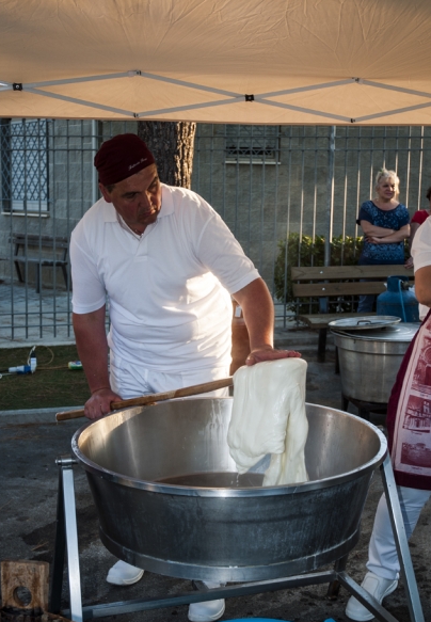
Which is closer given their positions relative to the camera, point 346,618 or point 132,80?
point 346,618

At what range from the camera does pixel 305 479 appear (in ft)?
7.47

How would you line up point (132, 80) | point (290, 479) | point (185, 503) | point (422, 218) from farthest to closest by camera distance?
1. point (422, 218)
2. point (132, 80)
3. point (290, 479)
4. point (185, 503)

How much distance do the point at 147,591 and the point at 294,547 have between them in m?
1.62

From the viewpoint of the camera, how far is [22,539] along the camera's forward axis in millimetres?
3825

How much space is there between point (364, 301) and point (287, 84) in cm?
448

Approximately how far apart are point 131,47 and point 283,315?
645 cm

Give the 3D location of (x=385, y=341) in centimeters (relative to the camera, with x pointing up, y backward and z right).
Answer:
(-20, -475, 110)

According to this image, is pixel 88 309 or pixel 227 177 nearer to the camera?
pixel 88 309

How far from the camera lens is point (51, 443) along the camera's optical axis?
5377mm

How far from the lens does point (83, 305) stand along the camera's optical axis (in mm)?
3133

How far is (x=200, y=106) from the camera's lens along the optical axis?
185 inches

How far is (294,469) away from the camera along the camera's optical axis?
7.52 ft

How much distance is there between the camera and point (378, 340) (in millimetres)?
4765

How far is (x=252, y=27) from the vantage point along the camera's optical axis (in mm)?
2940

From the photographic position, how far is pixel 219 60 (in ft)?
12.0

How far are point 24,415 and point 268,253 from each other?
649cm

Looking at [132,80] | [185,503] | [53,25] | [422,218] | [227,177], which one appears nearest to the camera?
[185,503]

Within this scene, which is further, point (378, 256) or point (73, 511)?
point (378, 256)

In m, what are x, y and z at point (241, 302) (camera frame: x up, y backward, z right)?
(0.03, -2.93, 0.10)

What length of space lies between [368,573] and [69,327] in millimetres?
6723

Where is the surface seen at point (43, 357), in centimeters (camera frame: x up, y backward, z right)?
(-52, -817, -191)

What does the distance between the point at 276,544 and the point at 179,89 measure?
129 inches
